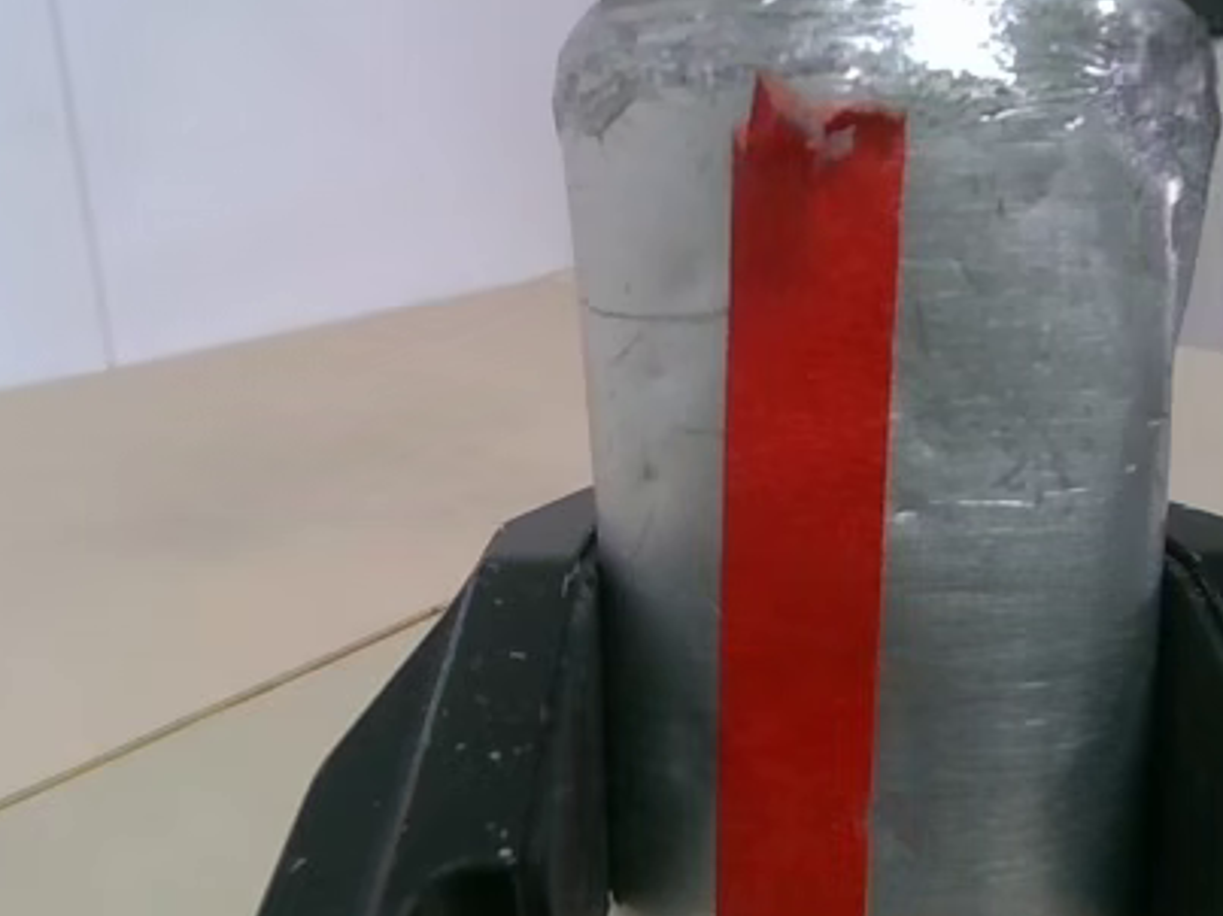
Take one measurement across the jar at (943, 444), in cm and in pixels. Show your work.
Actual size ≈ 3.6 cm
Edges: (593, 444), (1166, 444)
Size in pixels = 1166 − 593 = 573 px
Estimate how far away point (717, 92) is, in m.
0.065
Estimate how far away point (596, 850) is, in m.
0.077
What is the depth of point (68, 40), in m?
0.596
